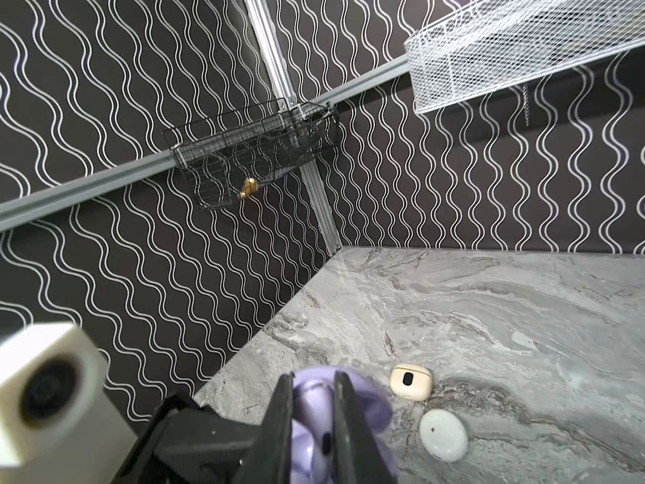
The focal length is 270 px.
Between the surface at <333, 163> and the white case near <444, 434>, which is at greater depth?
the surface at <333, 163>
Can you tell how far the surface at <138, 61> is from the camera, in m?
0.481 m
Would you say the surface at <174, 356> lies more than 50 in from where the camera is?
nope
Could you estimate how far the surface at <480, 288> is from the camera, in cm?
50.6 cm
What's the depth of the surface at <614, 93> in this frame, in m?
0.420 m
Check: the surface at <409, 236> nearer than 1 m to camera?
yep
